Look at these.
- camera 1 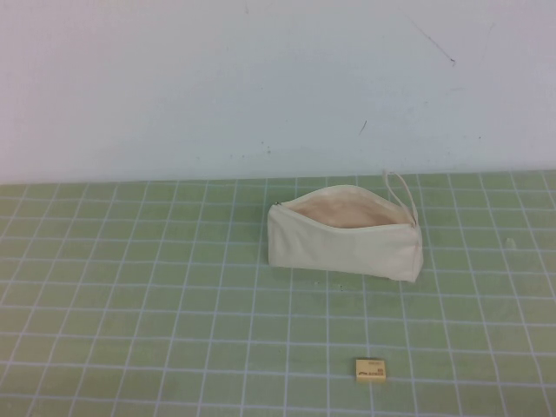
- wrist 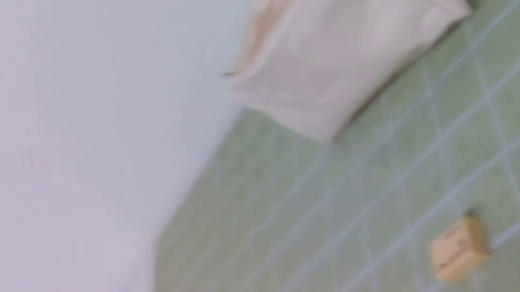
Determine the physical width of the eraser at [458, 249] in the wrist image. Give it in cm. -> 2.8
